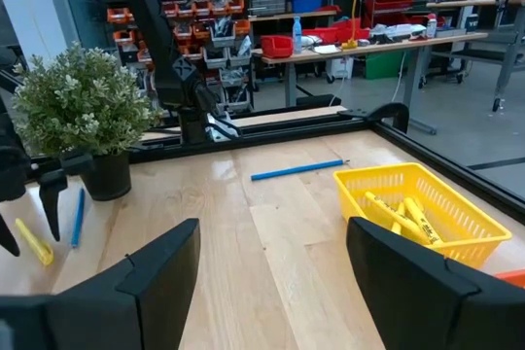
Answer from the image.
**If something struck the plant pot near (108, 179) on its left as seen in the photo, would the plant pot near (108, 179) move toward the middle or the edge of the frame?**
The middle

**In the picture, is moving to the plant pot near (108, 179) from the centre a move towards or away from the left edge?**
Towards

